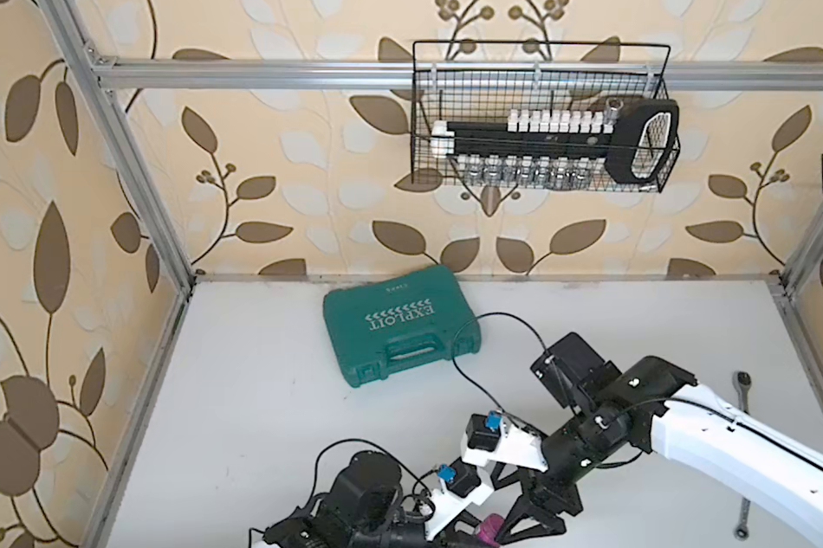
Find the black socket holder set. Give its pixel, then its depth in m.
(528, 150), 0.869 m
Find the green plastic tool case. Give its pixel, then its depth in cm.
(392, 325), 109.6 cm
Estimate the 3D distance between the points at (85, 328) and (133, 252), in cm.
21.4
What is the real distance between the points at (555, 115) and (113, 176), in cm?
73.3
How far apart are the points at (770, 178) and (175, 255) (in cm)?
108.6
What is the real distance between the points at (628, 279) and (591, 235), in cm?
13.2
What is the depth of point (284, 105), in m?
1.006
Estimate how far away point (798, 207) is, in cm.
113.1
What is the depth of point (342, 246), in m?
1.219
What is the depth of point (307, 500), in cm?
67.4
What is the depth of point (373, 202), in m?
1.134
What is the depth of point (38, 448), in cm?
84.6
